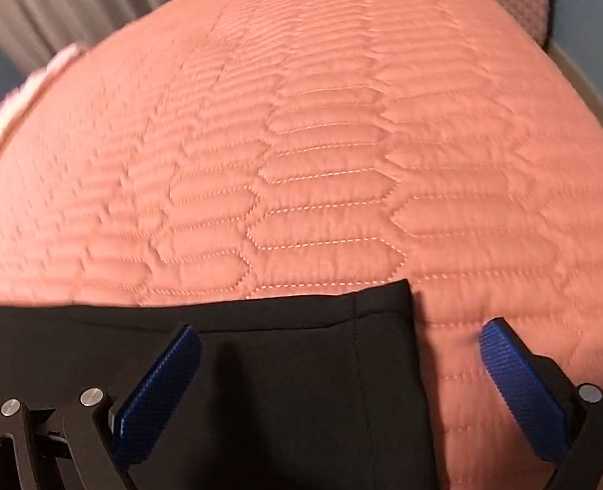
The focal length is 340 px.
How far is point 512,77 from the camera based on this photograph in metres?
0.17

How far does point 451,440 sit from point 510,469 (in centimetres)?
2.4

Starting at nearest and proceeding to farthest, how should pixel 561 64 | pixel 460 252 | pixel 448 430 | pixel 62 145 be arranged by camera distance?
pixel 448 430
pixel 460 252
pixel 62 145
pixel 561 64

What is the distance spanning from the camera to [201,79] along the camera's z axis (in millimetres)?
301

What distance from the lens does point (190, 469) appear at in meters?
0.11

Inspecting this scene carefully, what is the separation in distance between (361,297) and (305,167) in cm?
8.8

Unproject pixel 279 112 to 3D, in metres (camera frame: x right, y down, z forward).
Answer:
(-0.016, -0.089, 0.221)

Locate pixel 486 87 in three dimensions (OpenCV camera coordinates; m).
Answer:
(0.110, -0.095, 0.170)

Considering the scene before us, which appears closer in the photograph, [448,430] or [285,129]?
[448,430]

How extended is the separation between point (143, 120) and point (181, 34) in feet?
0.81

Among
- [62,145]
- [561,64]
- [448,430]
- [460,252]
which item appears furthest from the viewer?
[561,64]

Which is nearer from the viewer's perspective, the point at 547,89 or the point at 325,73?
the point at 547,89

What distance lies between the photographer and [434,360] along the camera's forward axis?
0.352 ft

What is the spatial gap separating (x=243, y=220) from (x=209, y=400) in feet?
0.30

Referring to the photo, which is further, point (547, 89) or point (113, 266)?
point (113, 266)

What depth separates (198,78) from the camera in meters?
0.31

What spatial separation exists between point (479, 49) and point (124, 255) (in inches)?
10.97

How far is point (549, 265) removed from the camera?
108mm

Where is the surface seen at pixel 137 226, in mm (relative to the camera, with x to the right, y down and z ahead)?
(-110, -11, 212)

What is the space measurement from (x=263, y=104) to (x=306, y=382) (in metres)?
0.19

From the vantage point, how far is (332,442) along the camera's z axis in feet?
0.33

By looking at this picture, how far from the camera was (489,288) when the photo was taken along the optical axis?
0.11m

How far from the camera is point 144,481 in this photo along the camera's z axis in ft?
0.37
